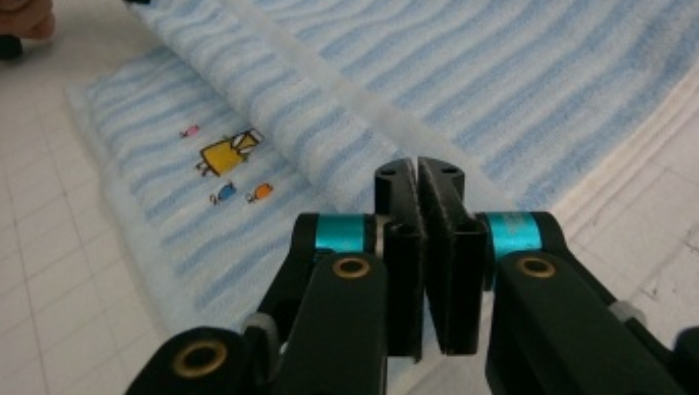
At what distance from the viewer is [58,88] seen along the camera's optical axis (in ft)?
0.92

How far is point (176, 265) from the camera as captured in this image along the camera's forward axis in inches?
6.86

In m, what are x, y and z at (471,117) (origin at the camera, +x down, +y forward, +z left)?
(-0.035, 0.190, -0.054)

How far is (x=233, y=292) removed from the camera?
16.1 centimetres

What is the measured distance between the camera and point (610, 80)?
0.614ft

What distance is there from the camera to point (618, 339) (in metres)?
0.05

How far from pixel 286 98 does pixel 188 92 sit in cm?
7.2

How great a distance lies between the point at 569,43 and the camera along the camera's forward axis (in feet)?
0.68

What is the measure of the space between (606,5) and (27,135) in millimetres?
317

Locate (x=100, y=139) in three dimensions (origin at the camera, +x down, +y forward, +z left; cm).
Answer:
(-3.1, 23.7, 13.1)

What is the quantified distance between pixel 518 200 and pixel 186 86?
19.0 cm

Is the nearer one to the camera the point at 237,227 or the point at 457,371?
the point at 457,371

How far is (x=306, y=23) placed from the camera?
0.27 metres

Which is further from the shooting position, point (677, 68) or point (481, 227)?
point (677, 68)

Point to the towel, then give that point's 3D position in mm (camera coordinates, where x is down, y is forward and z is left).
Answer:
(508,29), at (-88, 224, -83)

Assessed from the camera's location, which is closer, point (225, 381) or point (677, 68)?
point (225, 381)

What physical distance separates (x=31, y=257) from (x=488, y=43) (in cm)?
23.2

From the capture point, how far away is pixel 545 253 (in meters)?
0.07
